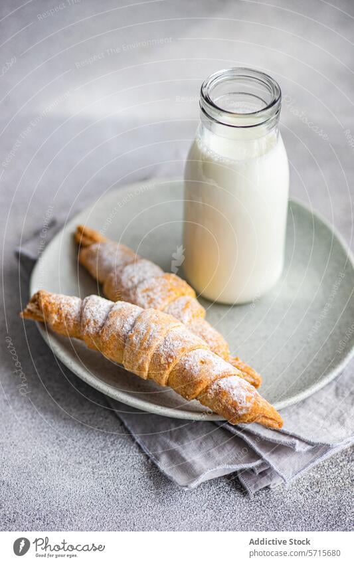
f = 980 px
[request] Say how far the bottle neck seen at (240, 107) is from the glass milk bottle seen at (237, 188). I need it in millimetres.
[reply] 51 millimetres
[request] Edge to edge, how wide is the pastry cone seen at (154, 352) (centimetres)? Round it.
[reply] 4 centimetres
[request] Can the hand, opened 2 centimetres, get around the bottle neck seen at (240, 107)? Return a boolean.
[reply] false
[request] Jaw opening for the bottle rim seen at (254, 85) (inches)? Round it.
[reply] 2 inches
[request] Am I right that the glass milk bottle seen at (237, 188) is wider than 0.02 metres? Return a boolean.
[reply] true
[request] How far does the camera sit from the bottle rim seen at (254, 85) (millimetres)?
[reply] 568 millimetres
